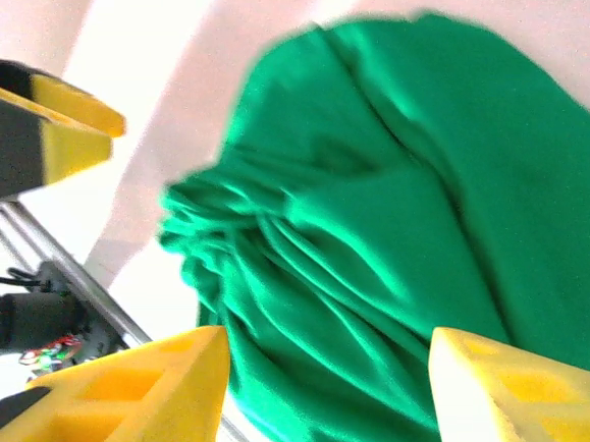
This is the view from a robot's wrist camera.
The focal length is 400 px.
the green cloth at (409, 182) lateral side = Right
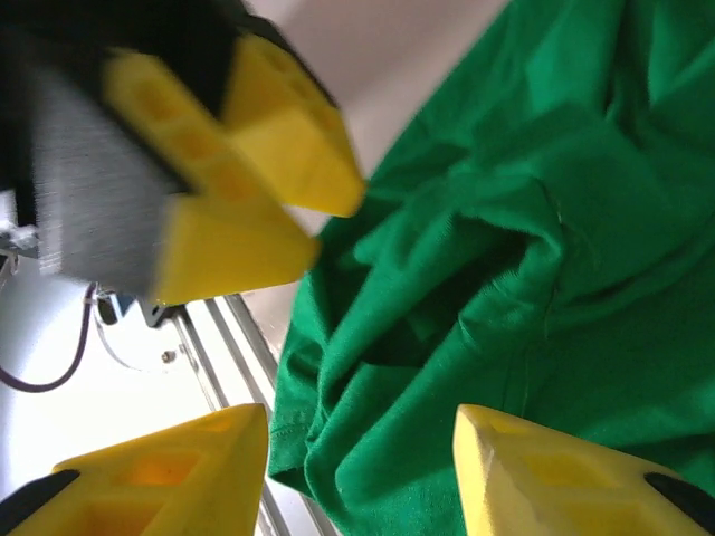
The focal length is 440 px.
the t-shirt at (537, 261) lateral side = Right
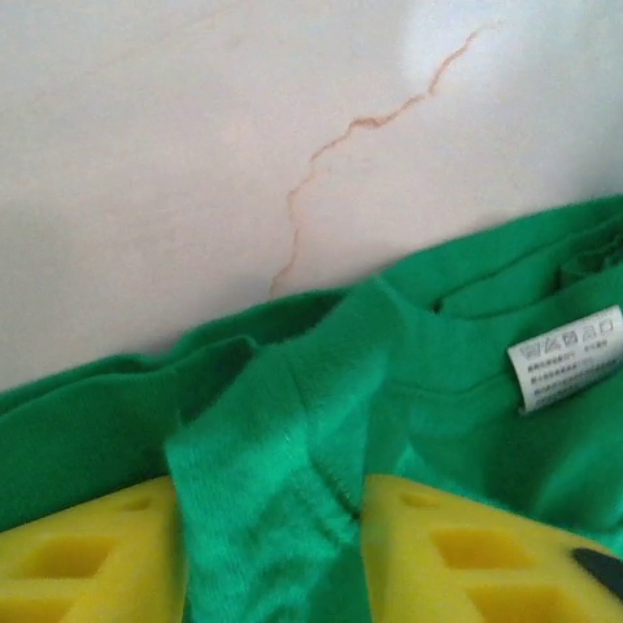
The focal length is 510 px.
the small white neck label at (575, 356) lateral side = Right
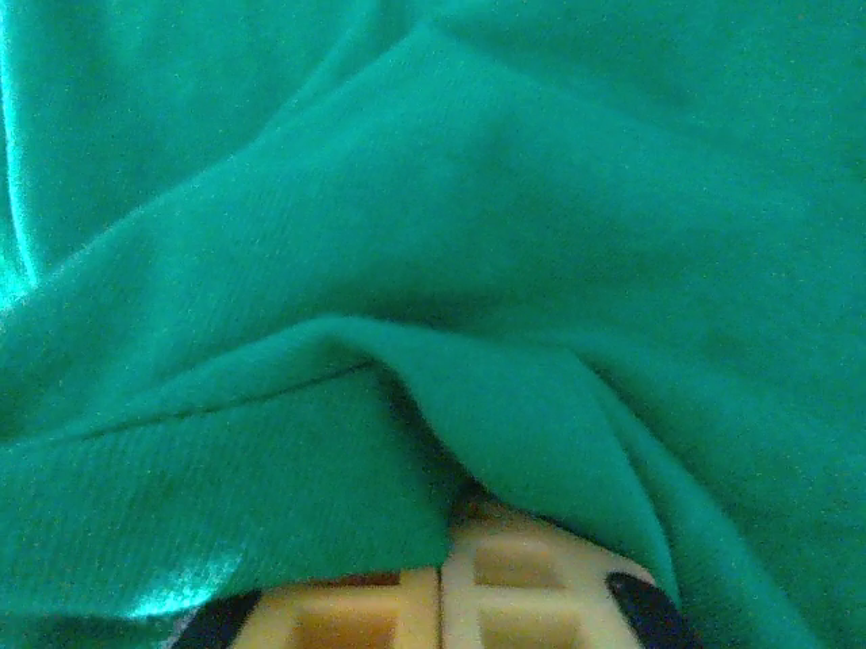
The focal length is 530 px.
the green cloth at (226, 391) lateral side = Left
